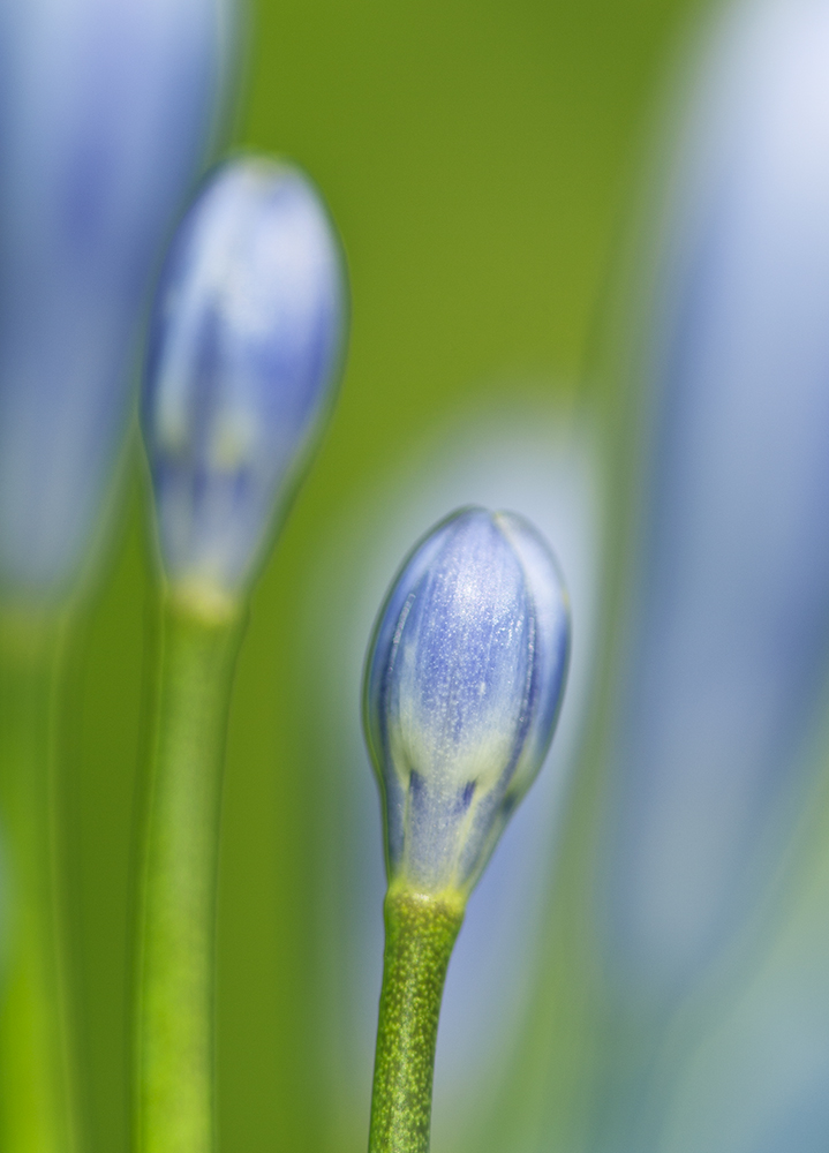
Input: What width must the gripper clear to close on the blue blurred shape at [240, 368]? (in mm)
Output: 7 millimeters
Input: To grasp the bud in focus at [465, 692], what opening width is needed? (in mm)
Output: 7 millimeters
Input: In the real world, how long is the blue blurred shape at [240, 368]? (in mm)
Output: 17 millimeters
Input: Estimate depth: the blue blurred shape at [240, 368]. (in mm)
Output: 99 millimeters
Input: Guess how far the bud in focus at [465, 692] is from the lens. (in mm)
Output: 92 millimeters
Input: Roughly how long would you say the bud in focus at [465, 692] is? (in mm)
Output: 14 millimeters
